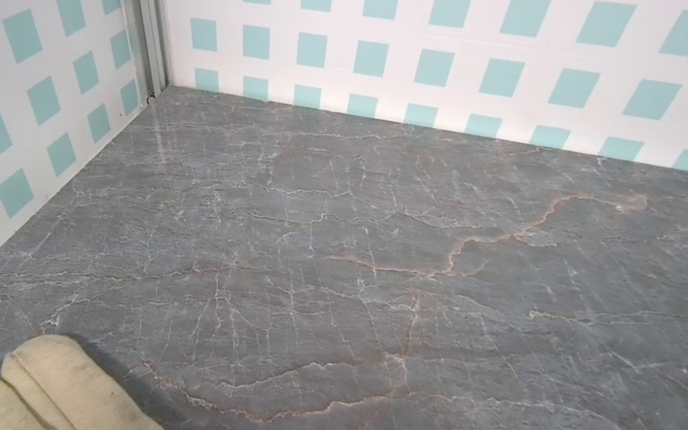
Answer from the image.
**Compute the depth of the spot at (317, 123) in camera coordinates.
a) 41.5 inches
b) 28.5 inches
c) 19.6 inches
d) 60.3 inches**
c

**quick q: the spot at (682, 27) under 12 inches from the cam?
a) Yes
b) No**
b

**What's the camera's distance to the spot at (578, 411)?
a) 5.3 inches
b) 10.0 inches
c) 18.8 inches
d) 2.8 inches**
b

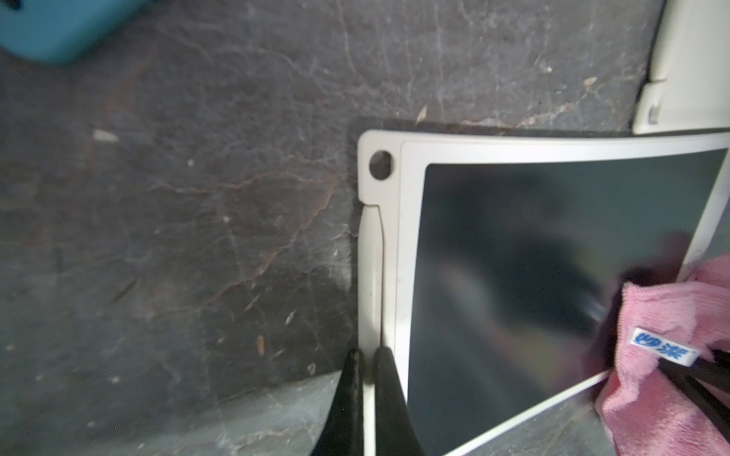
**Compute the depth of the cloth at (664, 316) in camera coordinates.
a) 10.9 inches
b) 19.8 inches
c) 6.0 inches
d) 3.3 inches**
c

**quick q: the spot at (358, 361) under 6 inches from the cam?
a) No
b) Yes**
b

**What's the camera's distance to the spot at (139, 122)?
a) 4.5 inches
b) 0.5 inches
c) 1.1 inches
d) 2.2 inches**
d

